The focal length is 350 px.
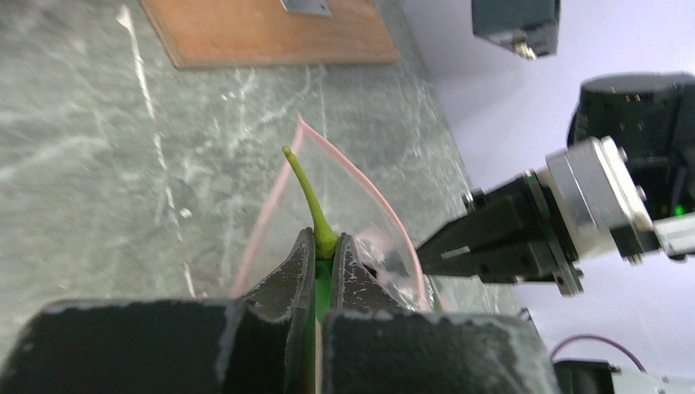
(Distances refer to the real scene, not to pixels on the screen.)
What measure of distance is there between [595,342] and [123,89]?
30.64 inches

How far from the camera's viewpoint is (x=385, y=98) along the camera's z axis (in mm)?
564

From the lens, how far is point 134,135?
0.822 feet

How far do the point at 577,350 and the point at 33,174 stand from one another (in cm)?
79.7

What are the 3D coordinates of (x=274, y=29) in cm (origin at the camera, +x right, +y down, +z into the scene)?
(-8.0, -18.9, 39.3)

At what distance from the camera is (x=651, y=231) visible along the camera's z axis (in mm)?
158

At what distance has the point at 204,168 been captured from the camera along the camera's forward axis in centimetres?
28.2

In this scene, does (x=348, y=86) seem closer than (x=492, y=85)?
Yes

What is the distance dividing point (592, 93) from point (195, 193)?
0.948ft

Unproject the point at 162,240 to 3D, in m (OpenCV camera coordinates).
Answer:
(-0.125, 0.028, 0.239)

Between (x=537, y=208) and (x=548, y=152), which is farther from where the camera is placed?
(x=548, y=152)

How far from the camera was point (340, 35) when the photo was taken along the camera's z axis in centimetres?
50.2

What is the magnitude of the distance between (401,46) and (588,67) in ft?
1.07

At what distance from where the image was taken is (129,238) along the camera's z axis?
0.23 metres

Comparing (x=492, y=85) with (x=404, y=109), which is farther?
(x=492, y=85)

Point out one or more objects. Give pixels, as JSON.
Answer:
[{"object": "long green plastic pepper", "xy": [305, 193]}]

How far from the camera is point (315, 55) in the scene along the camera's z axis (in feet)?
1.42

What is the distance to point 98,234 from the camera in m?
0.21
